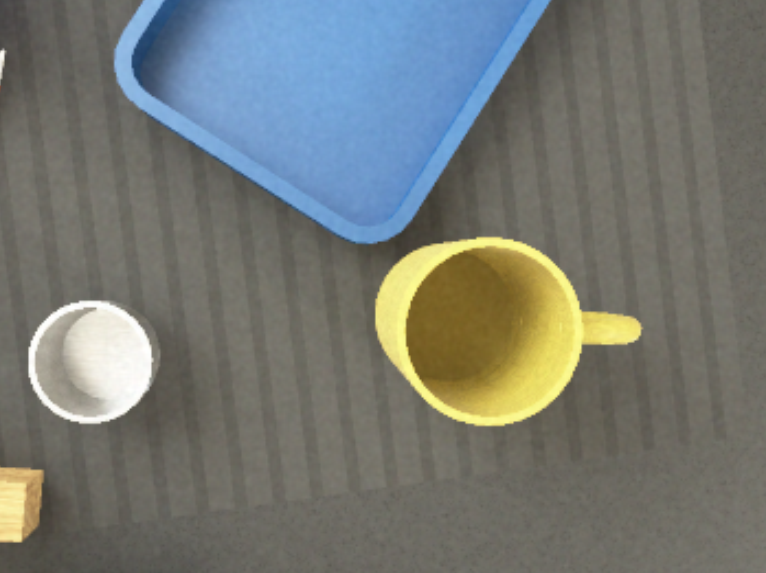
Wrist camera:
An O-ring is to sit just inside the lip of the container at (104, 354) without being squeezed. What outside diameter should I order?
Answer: approximately 1.8 in
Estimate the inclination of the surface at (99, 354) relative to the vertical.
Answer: approximately 90 deg
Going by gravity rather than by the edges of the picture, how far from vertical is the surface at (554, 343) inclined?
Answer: approximately 0 deg
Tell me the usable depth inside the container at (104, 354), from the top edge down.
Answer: approximately 1.4 in
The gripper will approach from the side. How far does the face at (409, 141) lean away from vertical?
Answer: approximately 90 deg
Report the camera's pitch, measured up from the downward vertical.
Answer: approximately 5 deg
